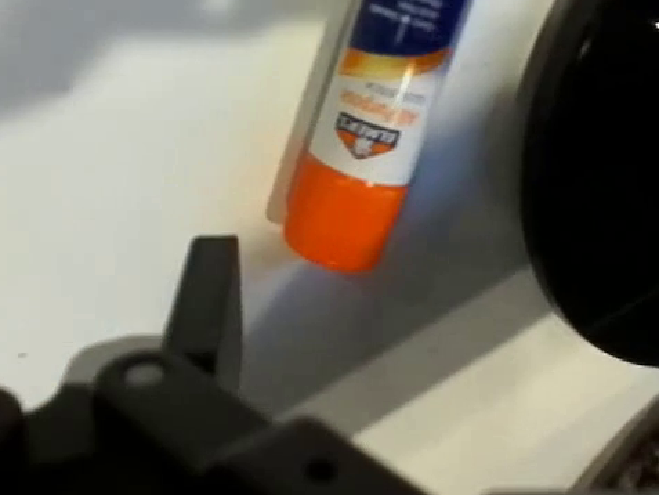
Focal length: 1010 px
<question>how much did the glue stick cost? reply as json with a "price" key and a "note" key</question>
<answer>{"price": null, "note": "can't tell the price from the photo"}</answer>
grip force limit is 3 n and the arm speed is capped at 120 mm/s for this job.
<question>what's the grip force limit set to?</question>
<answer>3 n</answer>
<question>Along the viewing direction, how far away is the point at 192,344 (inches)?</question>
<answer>~5.0 in.</answer>
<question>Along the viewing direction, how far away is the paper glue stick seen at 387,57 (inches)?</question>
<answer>~9.3 in.</answer>
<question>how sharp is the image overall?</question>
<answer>a bit soft and blurry</answer>
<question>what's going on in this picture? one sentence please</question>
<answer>a glue stick with an orange cap lies on a pale surface, with a dark gripper at the lower left and a shiny black rounded object on the right.</answer>
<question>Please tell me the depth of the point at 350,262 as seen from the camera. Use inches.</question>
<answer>~10.2 in.</answer>
